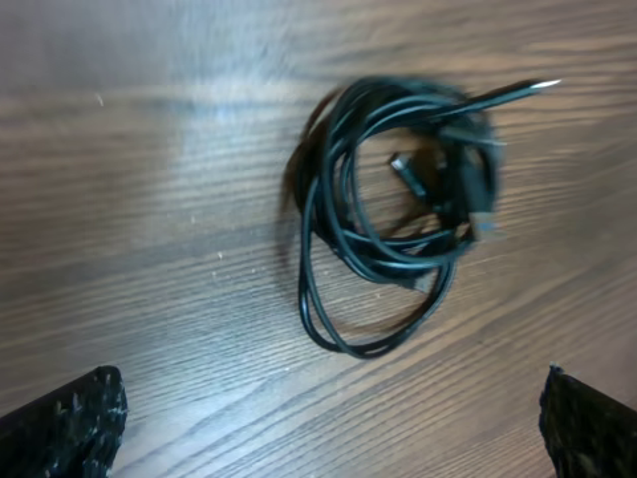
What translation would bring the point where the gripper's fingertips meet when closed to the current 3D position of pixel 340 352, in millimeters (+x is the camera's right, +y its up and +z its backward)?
(10, -35, -166)

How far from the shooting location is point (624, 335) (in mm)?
358

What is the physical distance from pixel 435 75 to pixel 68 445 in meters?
0.233

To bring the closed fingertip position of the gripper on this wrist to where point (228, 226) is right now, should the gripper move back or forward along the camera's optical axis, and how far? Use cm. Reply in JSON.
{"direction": "forward", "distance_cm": 12.5}

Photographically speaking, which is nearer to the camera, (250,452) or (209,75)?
(209,75)

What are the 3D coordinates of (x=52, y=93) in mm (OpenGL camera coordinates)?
(-109, 60, -182)

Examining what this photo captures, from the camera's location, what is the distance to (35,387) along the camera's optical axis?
8.18 inches

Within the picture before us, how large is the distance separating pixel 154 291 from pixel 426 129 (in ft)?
0.553

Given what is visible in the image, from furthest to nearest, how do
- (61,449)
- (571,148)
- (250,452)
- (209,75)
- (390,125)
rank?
(571,148), (250,452), (390,125), (209,75), (61,449)

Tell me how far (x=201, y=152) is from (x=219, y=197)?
23 mm

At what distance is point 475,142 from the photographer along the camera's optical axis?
21.0 centimetres

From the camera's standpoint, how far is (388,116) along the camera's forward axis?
0.688 feet

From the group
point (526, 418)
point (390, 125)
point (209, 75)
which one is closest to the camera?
point (209, 75)

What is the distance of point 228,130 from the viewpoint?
0.684ft

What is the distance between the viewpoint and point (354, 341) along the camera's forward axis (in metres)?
0.263

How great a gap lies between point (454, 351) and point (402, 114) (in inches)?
6.67

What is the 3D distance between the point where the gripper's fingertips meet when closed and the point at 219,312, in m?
0.145

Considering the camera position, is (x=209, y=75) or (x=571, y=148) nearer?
(x=209, y=75)

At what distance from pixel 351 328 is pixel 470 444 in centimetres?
15.5

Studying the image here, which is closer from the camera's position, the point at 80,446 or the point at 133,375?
the point at 80,446

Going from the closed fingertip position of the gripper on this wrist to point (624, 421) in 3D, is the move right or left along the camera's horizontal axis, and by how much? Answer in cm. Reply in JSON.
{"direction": "right", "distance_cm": 4.7}

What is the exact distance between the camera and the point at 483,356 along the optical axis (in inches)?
12.00

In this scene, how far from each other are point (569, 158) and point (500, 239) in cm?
7.5

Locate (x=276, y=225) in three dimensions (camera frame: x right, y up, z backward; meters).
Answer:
(-0.022, 0.007, -0.228)

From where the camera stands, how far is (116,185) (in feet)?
0.650

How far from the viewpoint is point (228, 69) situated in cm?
20.2

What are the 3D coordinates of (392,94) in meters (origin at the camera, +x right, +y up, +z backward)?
(0.037, 0.071, -0.211)
